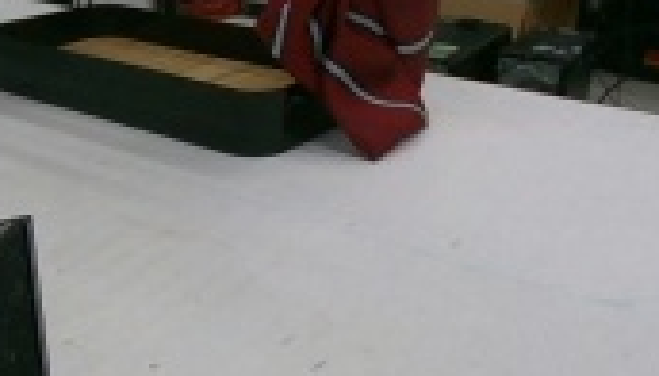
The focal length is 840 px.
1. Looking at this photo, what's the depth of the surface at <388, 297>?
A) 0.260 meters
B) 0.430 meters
A
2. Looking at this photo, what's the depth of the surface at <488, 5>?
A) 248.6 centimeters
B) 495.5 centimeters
A
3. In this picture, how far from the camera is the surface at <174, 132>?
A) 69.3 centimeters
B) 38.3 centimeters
B
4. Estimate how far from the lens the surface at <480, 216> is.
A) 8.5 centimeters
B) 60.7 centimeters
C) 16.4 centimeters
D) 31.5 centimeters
D
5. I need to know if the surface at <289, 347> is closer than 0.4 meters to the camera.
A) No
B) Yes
B
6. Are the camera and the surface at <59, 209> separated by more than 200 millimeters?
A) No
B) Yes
B
